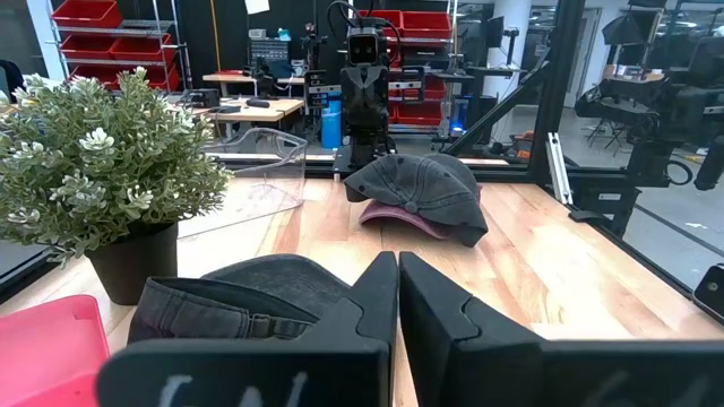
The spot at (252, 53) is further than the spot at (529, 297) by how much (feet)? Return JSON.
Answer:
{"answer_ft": 15.3}
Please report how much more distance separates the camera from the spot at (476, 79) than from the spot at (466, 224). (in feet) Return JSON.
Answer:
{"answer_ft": 12.8}
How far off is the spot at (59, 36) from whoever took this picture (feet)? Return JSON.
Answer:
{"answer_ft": 15.1}
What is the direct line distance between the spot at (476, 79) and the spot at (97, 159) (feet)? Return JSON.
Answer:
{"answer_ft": 15.2}
